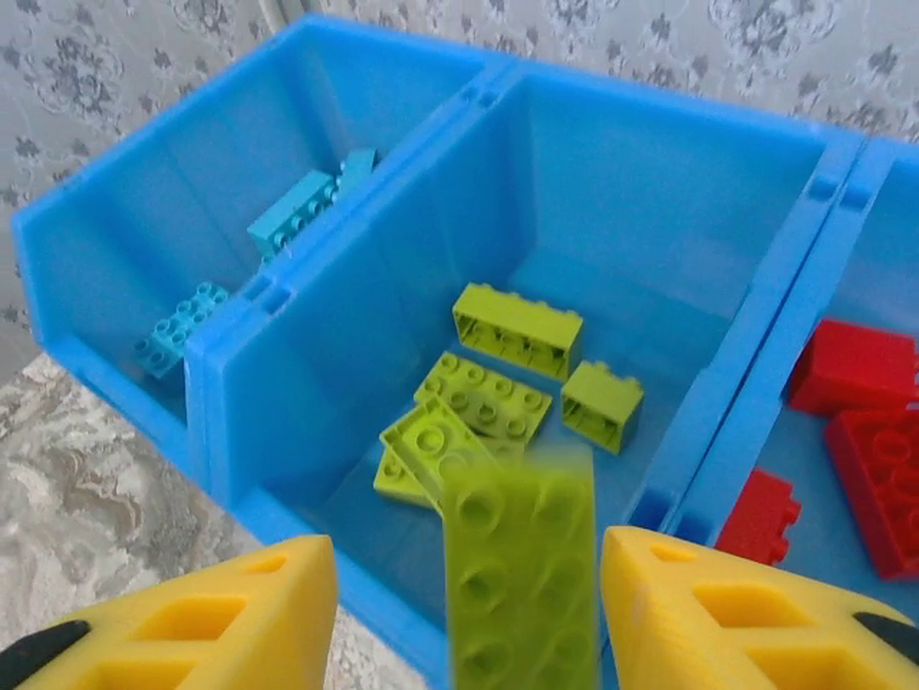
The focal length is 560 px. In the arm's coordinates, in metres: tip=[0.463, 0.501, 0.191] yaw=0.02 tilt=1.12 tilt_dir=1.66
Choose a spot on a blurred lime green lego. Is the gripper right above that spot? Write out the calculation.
Blurred lime green lego: pixel (524, 575)
Going straight down, the gripper lands at: (472, 567)
Gap right in the image ≈ 0.009 m
Gap up in the image ≈ 0.000 m
Image right, in the arm's axes = (cos(yaw), sin(yaw)) = (cos(0.02), sin(0.02)) = (1.000, 0.020)
Image up, in the arm's axes = (-sin(yaw), cos(yaw)) = (-0.020, 1.000)
Move = gap right × image right + gap up × image up = 0.009 × (1.000, 0.020) + 0.000 × (-0.020, 1.000) = (0.009, 0.000) m
Goal = tip + move = (0.463, 0.501) + (0.009, 0.000) = (0.472, 0.501) m
Length of the move = √(0.009² + 0.000²) = 0.009 m
Lined up (within 0.02 m)? 0.009 < 0.02, so yes
